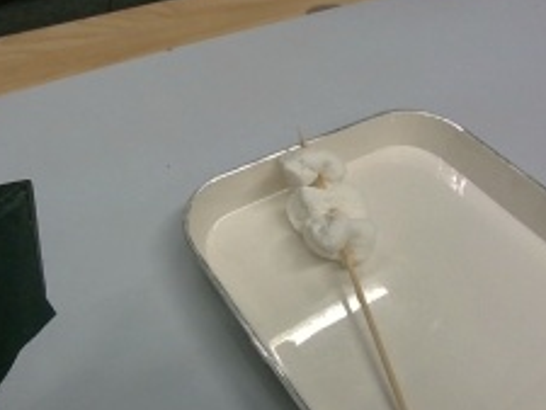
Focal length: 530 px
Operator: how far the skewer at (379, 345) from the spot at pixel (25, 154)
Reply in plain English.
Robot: The distance from the skewer at (379, 345) to the spot at pixel (25, 154) is 18.4 cm.
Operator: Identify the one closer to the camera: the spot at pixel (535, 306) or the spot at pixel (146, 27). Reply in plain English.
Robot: Comparing how far the spot at pixel (535, 306) and the spot at pixel (146, 27) are from the camera, the nearer is the spot at pixel (535, 306).
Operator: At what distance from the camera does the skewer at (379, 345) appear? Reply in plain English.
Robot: The depth at the skewer at (379, 345) is 19.3 cm.
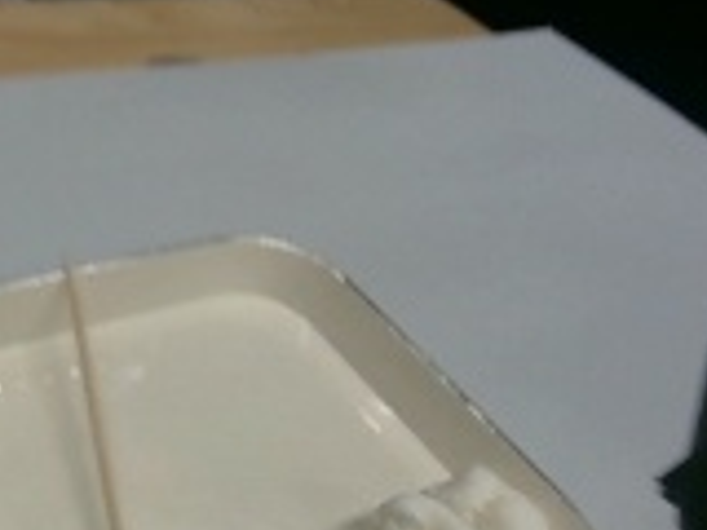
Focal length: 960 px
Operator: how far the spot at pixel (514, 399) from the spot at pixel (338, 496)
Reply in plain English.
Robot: The distance from the spot at pixel (514, 399) to the spot at pixel (338, 496) is 8.5 cm.
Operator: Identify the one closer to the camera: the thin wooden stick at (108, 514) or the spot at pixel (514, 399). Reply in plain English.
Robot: Comparing how far the thin wooden stick at (108, 514) and the spot at pixel (514, 399) are from the camera, the nearer is the thin wooden stick at (108, 514).
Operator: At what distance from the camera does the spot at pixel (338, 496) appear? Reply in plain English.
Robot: The depth at the spot at pixel (338, 496) is 25.5 cm.
